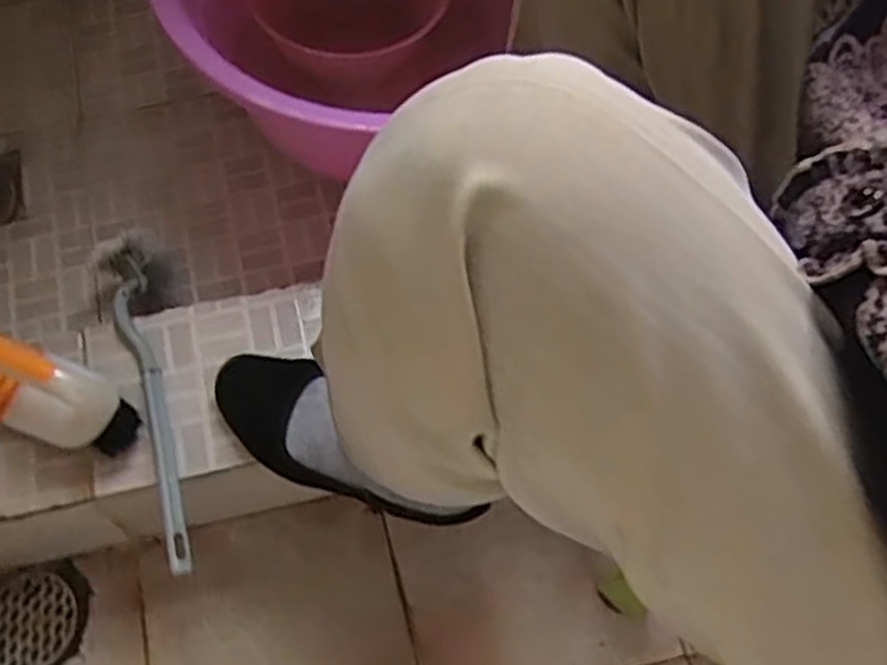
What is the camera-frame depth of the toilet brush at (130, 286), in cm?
72.1
